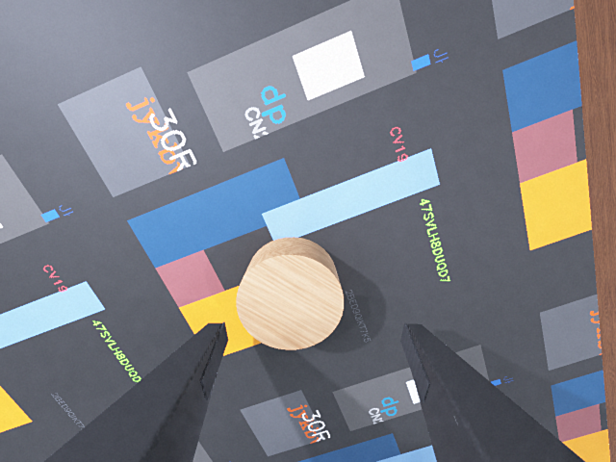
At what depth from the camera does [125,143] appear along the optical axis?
12.2 centimetres

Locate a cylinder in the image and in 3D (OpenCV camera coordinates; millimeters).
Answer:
[290, 295], at (-8, 28, 118)

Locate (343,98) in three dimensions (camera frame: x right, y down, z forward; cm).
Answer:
(1.6, -5.9, 11.9)

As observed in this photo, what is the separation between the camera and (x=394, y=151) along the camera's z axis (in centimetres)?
12.6

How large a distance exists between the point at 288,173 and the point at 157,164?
61 millimetres

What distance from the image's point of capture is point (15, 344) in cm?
15.0

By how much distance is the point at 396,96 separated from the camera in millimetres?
119

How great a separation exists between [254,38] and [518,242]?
160 mm

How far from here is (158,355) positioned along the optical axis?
15.5 cm

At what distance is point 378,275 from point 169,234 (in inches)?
4.34

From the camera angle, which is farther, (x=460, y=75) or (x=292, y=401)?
(x=292, y=401)

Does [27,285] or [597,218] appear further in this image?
[597,218]

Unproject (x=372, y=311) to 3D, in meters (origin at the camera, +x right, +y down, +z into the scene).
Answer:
(0.036, 0.045, 0.150)

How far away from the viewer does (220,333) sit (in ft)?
0.398

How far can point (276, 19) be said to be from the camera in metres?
0.110

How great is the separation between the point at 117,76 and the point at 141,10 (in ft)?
0.092

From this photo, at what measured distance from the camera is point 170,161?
125mm

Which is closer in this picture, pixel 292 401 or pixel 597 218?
pixel 292 401
